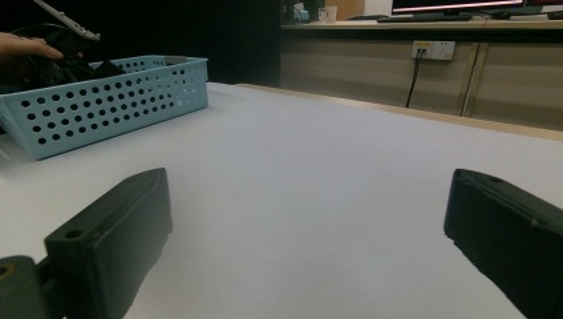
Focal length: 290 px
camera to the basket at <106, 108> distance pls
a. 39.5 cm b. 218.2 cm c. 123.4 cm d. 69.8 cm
a
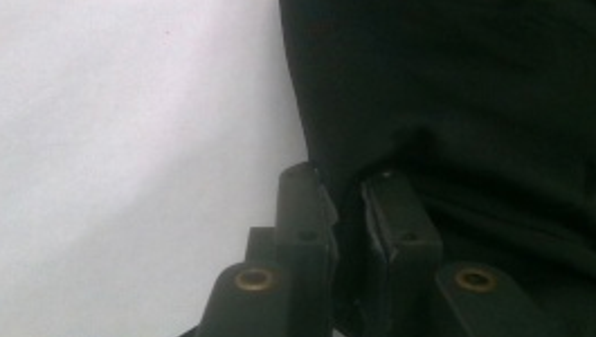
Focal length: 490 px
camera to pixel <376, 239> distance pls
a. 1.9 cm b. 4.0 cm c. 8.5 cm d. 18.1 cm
c
